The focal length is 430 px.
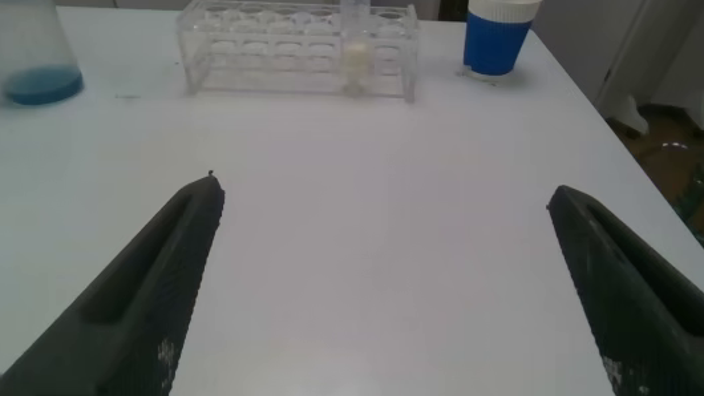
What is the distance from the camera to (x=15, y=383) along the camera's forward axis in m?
0.063

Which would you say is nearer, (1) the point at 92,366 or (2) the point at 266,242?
(1) the point at 92,366

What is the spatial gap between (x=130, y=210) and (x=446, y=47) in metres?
0.433

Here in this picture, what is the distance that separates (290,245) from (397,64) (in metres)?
0.274

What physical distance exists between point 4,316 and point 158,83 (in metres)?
0.298

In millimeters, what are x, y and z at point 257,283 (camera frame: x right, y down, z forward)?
(-61, 55, 275)

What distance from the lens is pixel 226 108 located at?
440mm

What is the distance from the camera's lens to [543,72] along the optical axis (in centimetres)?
52.4

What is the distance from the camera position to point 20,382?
0.063 meters

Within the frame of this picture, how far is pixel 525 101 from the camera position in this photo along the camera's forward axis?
0.469 metres

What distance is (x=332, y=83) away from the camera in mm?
473

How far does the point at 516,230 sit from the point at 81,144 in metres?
0.379

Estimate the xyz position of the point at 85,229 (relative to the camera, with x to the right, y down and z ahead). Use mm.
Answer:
(-192, 23, 307)

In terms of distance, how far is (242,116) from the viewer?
1.403 feet

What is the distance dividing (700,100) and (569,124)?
1752mm

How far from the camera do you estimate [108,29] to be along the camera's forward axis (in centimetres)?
57.8

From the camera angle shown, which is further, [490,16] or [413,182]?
[490,16]

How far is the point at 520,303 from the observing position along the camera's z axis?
269 mm

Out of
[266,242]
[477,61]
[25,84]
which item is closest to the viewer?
[266,242]

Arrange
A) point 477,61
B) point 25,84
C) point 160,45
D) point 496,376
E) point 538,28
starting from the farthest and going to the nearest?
point 538,28 → point 160,45 → point 477,61 → point 25,84 → point 496,376

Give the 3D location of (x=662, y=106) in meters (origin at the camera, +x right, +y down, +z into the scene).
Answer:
(1.286, -0.376, 1.792)

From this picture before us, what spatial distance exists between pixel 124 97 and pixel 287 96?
170mm

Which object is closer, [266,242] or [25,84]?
[266,242]
